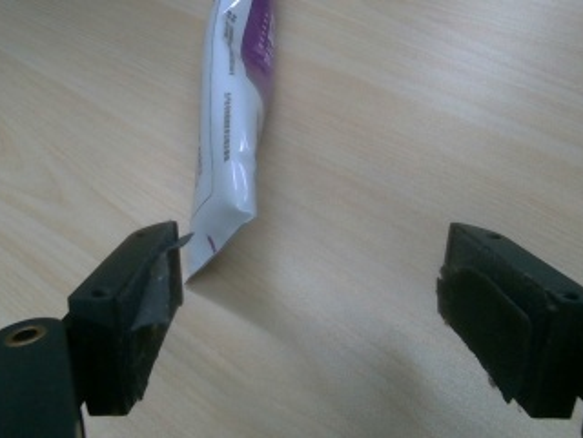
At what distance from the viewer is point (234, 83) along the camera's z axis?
0.477 ft

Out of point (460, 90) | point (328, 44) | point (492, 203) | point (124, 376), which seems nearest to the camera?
point (124, 376)

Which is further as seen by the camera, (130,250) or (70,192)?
(70,192)

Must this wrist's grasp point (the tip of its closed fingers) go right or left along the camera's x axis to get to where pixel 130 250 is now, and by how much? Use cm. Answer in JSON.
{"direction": "left", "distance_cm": 3.7}

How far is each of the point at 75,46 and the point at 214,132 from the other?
0.14 meters

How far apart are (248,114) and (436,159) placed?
0.08m

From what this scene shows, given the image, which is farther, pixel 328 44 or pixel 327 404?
pixel 328 44

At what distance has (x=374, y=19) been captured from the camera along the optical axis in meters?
0.22

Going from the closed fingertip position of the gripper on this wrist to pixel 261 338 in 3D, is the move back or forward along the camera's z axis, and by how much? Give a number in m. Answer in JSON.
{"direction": "forward", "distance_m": 0.022}

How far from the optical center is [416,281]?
14.3 centimetres

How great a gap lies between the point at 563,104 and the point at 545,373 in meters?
0.16

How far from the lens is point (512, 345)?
0.240 ft

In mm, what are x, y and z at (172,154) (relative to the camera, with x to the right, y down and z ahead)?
(-54, -29, 176)

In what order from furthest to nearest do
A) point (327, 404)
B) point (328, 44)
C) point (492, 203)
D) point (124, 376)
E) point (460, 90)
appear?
point (328, 44)
point (460, 90)
point (492, 203)
point (327, 404)
point (124, 376)

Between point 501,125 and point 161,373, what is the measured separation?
171mm

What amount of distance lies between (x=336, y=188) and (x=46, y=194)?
0.12m

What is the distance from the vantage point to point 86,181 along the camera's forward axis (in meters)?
0.17

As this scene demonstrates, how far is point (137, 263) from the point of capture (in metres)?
0.07

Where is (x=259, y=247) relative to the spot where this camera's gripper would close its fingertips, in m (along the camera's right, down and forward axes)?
(-0.016, 0.004, 0.039)

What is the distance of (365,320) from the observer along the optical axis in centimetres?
13.6

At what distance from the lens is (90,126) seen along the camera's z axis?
0.610ft

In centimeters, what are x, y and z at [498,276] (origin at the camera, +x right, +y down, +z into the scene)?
(4.0, 1.1, 7.8)

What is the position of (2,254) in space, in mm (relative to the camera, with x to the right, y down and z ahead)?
(-116, 14, 153)

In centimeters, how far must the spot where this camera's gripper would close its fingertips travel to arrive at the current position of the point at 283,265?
3.7

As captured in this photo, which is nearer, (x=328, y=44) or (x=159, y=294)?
(x=159, y=294)

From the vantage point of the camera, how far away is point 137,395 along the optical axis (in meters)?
0.07

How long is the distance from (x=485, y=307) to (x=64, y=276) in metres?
0.14
